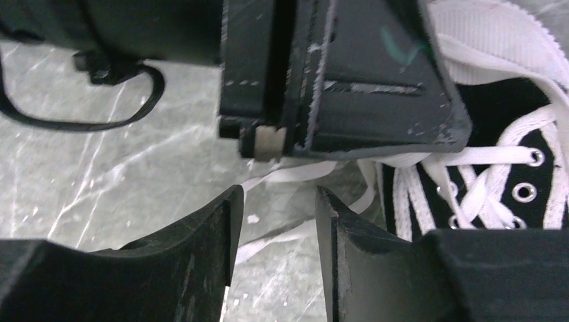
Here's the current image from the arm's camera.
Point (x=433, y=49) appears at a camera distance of 9.9 cm.
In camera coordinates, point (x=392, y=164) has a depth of 12.9 cm.
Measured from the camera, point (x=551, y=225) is 11.8 cm away.
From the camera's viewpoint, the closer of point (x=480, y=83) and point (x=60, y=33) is point (x=60, y=33).
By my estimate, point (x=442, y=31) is 13.8 cm from the camera.
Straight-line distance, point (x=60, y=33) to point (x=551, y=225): 18.3 cm.
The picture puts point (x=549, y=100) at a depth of 12.6 cm.
